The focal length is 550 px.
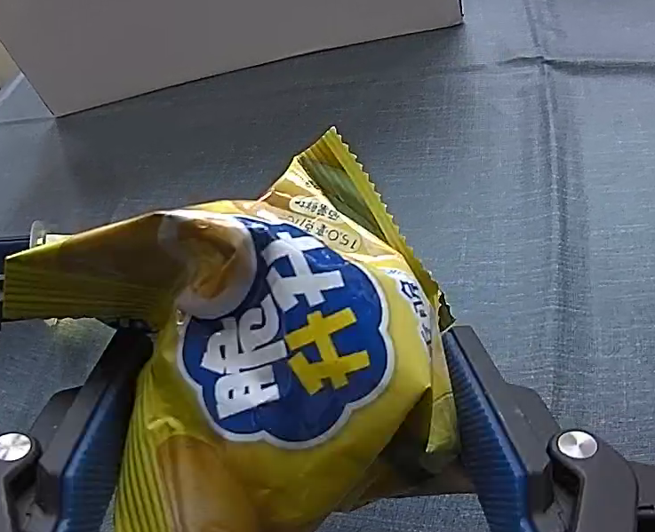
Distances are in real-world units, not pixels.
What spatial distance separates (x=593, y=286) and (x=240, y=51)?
9.11 inches

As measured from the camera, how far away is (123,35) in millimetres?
288

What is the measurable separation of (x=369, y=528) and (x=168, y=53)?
276mm

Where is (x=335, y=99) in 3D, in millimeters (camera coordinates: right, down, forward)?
(5, -84, 270)

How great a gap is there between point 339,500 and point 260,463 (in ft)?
0.050

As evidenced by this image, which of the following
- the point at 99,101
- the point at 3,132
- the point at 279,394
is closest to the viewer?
the point at 279,394

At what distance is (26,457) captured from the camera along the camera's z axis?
0.072 metres

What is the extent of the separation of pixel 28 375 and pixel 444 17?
0.925 ft

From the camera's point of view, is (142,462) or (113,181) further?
(113,181)

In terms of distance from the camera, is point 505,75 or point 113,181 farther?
point 113,181

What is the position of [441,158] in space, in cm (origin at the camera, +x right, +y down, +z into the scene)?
(4.9, -4.5, 22.9)

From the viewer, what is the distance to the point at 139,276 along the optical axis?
0.316ft

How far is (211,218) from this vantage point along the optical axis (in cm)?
8.7

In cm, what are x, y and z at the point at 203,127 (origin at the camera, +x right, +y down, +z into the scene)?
(-6.8, -7.5, 28.7)

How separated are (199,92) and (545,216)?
212 mm

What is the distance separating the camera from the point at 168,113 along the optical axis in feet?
1.002

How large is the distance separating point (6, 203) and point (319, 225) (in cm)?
28.1

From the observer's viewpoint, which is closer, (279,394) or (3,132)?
(279,394)

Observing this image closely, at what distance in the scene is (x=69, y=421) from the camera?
0.270ft

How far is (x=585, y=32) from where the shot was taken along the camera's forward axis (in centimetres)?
24.8

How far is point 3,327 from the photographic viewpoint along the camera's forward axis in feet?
0.790

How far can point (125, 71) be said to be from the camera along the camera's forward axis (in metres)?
0.312

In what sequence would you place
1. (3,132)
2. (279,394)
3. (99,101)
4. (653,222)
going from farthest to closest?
(3,132), (99,101), (653,222), (279,394)
